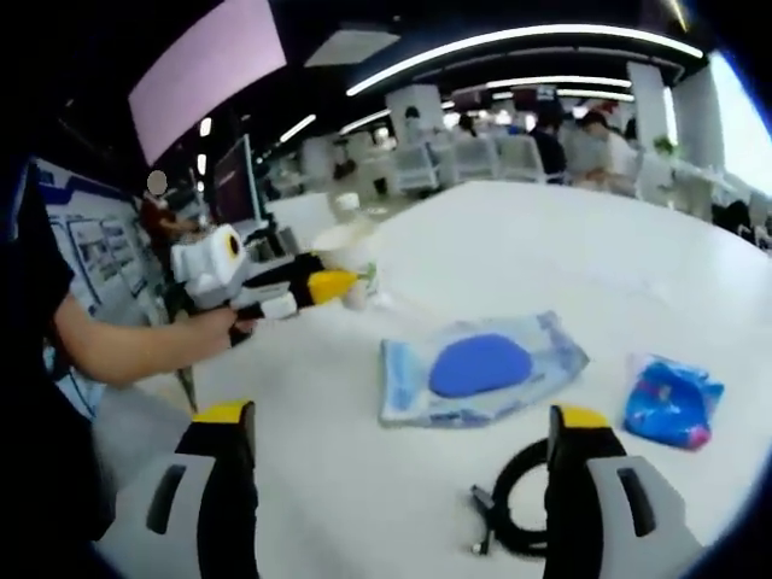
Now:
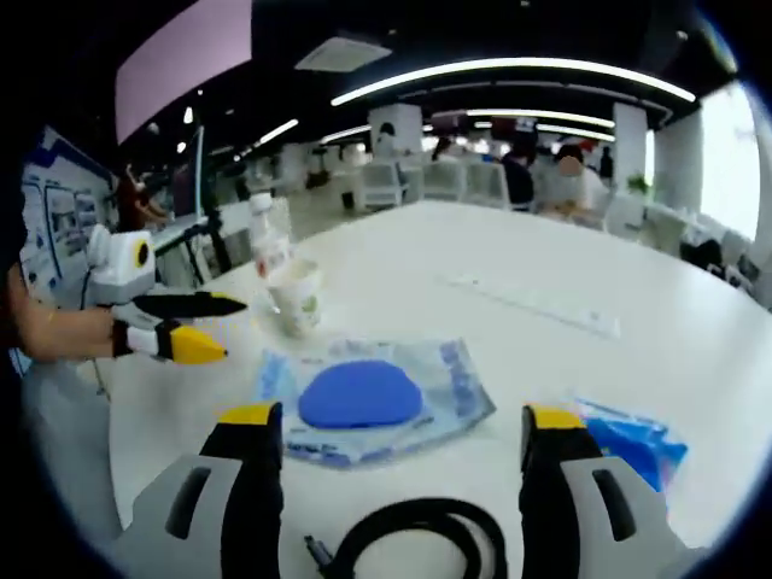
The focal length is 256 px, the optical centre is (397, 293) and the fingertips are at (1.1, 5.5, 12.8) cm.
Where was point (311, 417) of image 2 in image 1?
[443, 389]
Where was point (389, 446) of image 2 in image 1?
[516, 402]
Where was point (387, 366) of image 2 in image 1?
[499, 337]
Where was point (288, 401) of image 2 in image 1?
[418, 378]
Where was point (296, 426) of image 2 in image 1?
[432, 399]
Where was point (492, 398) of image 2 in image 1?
[586, 352]
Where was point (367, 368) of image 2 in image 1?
[482, 341]
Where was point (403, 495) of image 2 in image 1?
[536, 437]
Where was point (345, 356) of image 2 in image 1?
[459, 334]
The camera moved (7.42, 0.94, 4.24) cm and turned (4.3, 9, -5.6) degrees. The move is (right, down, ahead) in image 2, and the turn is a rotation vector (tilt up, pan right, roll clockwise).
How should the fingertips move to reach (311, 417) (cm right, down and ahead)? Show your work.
Match in image 1: (443, 389)
Lens distortion: too large to triangulate
Estimated depth ~ 19.2 cm
Right of the camera ~ -7.4 cm
Down from the camera ~ 10.6 cm
From the fingertips = (right, down, depth) - fingertips = (-7.4, 10.6, 19.2) - (1.1, 5.5, 12.8) = (-8.5, 5.1, 6.4) cm
If I closed now, would that point be between the fingertips? no
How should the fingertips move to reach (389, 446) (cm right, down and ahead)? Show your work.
Match in image 1: (516, 402)
Lens distortion: too large to triangulate
Estimated depth ~ 17.1 cm
Right of the camera ~ -0.7 cm
Down from the camera ~ 11.7 cm
From the fingertips = (right, down, depth) - fingertips = (-0.7, 11.7, 17.1) - (1.1, 5.5, 12.8) = (-1.8, 6.2, 4.3) cm
If I closed now, would that point be between the fingertips? no
